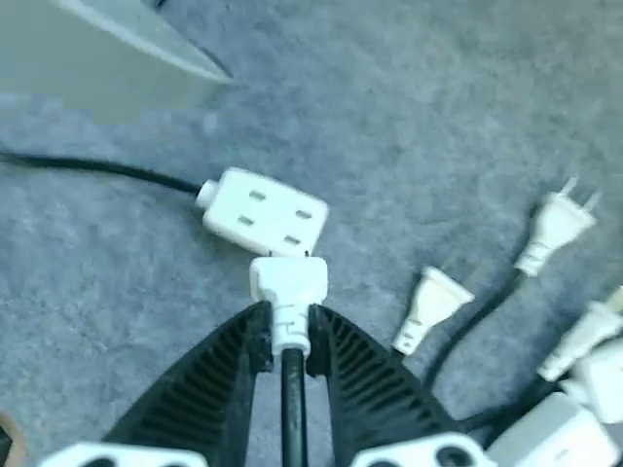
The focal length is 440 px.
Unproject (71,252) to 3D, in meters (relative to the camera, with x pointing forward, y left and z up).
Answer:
(0.199, 0.113, -0.008)

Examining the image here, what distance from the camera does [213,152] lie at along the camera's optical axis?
0.685 ft

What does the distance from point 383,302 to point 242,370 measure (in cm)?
11.0

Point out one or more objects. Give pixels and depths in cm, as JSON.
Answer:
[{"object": "white outlet block", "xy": [263, 215], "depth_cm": 18.5}]

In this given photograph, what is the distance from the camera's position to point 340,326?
4.61 inches

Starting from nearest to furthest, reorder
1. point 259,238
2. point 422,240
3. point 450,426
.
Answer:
point 450,426, point 259,238, point 422,240

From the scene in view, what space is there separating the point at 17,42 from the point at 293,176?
0.151 m

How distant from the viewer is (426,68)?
22.1 centimetres

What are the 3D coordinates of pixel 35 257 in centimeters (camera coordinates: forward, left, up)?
(19.8, 12.9, -1.1)

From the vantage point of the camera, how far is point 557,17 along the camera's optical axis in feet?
0.753

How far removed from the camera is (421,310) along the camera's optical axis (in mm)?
193

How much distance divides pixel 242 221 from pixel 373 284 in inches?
2.59

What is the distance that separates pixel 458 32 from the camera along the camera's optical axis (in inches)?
8.86

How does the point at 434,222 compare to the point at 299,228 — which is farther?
the point at 434,222

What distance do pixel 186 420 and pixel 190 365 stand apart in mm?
15

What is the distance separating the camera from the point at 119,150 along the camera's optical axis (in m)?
0.207

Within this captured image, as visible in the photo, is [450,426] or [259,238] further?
[259,238]

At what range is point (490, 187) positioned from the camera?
212 millimetres
